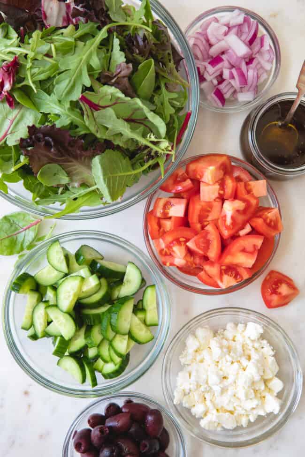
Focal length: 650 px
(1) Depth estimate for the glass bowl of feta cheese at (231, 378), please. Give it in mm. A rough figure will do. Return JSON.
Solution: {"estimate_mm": 651}
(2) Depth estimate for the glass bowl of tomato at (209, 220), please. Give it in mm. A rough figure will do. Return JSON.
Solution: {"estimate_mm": 648}
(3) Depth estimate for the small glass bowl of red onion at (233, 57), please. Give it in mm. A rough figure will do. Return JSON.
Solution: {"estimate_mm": 650}
